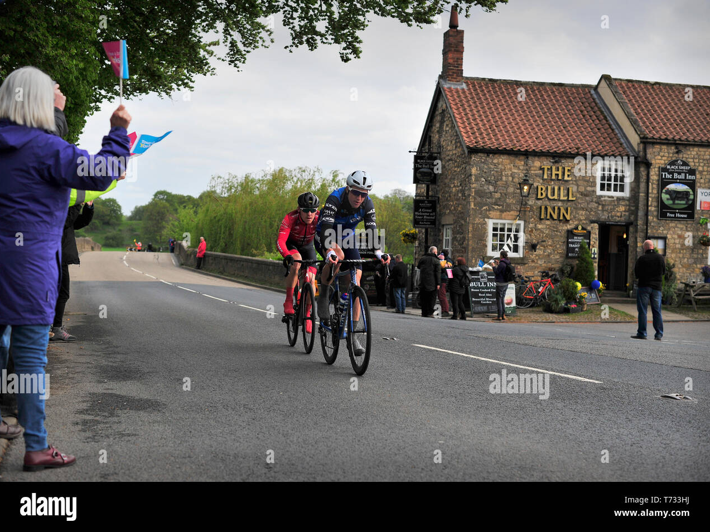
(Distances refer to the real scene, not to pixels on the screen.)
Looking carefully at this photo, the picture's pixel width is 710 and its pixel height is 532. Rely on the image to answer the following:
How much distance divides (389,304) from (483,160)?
748 cm

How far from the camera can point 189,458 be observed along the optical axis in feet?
13.4

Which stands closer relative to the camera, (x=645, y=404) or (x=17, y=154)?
(x=17, y=154)

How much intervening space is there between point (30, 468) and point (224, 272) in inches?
1433

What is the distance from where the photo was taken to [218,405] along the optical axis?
5.56 metres

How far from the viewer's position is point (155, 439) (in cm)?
448

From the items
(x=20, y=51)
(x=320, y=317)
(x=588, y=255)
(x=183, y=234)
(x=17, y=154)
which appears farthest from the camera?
(x=183, y=234)

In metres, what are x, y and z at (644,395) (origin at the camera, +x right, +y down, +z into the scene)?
(2.82, 1.26, 6.39)

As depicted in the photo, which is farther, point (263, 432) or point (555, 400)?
point (555, 400)

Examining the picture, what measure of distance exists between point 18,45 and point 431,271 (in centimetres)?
1289

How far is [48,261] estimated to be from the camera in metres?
3.69

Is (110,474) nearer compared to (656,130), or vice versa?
(110,474)

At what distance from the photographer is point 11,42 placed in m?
10.4

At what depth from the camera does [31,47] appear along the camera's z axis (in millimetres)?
10310

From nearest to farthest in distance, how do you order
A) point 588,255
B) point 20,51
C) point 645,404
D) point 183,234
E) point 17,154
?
point 17,154 → point 645,404 → point 20,51 → point 588,255 → point 183,234

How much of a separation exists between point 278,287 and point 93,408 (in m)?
25.0

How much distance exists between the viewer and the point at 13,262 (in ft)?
11.7

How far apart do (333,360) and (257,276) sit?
87.1 ft

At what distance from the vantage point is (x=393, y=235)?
63.2 m

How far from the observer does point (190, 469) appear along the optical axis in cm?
385

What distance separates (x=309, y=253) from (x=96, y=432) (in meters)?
4.57

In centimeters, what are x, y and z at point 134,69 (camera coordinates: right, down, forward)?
(-517, -462, 1540)

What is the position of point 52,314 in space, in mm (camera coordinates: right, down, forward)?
(-1718, 275, 3724)
